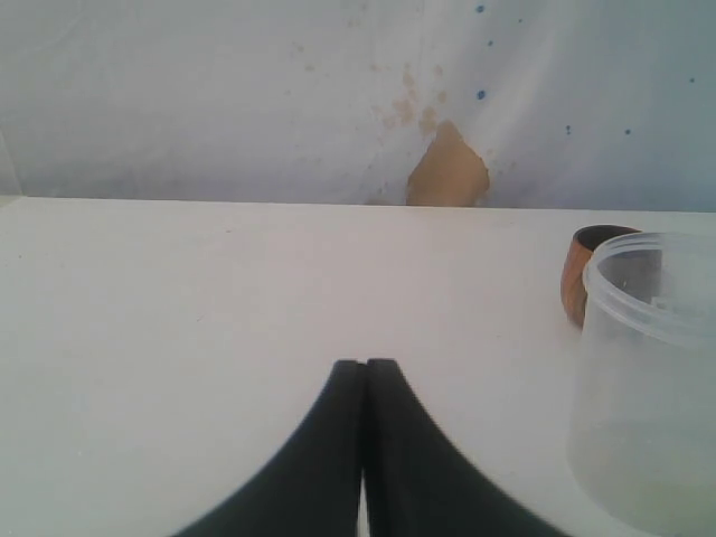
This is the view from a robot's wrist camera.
Measure pixel (x=651, y=387) to pixel (x=192, y=224), straight line. Measure in cm.

56.7

Relative to the camera, is pixel (x=236, y=297) farther off than pixel (x=75, y=511)?

yes

As seen in the photo, which lies farther from the camera: pixel (x=542, y=516) or pixel (x=582, y=103)?

pixel (x=582, y=103)

Depth estimate for pixel (x=651, y=387), please. Measure in cm.

26.7

nearer the camera? pixel (x=310, y=274) or pixel (x=192, y=224)

pixel (x=310, y=274)

